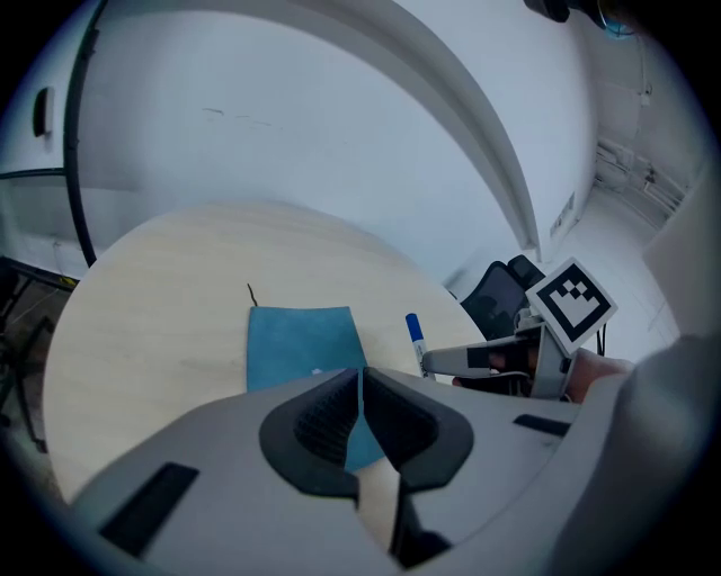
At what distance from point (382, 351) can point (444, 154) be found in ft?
2.93

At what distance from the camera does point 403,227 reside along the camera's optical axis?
34.18 inches

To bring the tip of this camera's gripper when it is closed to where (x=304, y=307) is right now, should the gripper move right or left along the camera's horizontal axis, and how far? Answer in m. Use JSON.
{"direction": "left", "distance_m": 0.099}

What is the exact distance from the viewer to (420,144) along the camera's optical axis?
583 millimetres

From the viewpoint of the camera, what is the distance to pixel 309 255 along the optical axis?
0.39 meters

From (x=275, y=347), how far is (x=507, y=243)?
199.2 cm

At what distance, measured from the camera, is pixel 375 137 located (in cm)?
52.9

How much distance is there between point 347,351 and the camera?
245 mm

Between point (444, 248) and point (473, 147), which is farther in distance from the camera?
point (444, 248)

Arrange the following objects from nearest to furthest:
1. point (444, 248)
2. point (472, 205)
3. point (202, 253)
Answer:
1. point (202, 253)
2. point (472, 205)
3. point (444, 248)

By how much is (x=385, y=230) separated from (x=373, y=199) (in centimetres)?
18.1

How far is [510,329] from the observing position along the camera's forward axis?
988mm

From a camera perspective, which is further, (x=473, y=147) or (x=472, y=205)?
(x=472, y=205)

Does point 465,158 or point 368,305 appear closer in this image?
point 368,305

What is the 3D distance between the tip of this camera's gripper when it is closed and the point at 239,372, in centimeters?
15.6

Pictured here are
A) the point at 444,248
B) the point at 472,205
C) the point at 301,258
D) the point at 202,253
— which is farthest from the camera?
the point at 444,248

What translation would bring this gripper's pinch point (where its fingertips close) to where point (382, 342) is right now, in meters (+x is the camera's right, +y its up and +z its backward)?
(0.033, -0.049, -0.187)

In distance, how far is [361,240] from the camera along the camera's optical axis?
638 mm

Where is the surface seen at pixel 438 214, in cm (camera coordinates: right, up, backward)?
(44.7, 40.9, -87.1)

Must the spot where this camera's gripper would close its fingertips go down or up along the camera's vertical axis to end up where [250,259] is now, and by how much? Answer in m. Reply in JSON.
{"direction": "up", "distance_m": 0.105}

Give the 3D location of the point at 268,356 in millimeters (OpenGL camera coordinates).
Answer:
(-111, -85, -184)

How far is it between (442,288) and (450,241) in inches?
21.56

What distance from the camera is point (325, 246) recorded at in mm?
459

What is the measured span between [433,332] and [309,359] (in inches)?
12.50

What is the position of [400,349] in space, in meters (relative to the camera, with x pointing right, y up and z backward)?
(0.076, -0.119, -0.305)

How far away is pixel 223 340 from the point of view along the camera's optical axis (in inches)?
6.70

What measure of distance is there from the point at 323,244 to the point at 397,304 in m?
0.26
